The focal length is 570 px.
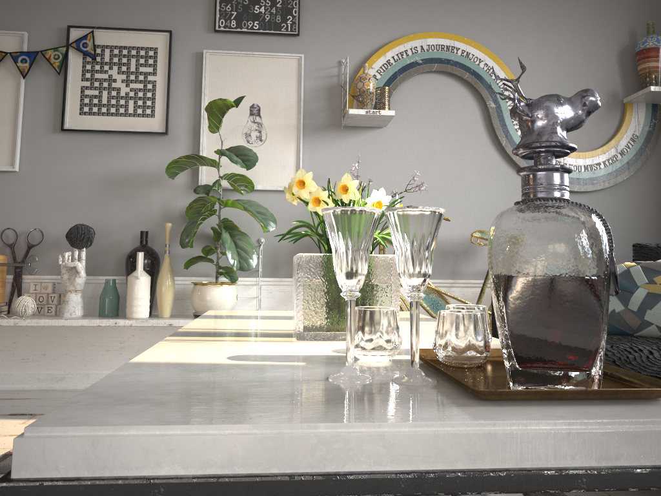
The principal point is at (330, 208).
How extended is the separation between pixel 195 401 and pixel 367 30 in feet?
10.2

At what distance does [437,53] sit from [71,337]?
2.62 m

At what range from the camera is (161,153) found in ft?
10.6

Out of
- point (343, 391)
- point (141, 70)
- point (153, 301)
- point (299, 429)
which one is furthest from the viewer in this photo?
point (141, 70)

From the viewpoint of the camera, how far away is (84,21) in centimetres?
326

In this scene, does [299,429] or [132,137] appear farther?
[132,137]

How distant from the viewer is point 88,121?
3188mm

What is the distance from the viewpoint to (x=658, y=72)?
3.38 metres

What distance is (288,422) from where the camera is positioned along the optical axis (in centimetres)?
54

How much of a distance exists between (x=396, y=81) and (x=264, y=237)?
1.20 meters

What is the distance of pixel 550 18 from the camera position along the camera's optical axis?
3537 mm

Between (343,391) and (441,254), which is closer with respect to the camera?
(343,391)

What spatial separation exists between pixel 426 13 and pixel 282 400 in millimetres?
3221

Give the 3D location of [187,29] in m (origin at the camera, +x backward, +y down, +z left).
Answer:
(-3.32, -1.04, 0.83)

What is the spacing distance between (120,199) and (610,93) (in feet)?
9.81

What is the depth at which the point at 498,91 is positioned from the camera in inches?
135

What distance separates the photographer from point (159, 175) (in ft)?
10.5

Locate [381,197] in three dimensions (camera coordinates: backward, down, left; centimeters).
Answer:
(-117, -2, -10)

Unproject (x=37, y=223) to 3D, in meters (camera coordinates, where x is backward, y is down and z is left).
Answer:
(-3.13, 0.08, 1.60)

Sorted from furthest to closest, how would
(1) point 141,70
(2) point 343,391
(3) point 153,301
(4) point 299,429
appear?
(1) point 141,70, (3) point 153,301, (2) point 343,391, (4) point 299,429

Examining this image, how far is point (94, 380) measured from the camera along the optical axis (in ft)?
10.0

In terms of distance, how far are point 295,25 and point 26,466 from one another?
3.14m

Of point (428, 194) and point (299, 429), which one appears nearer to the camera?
point (299, 429)
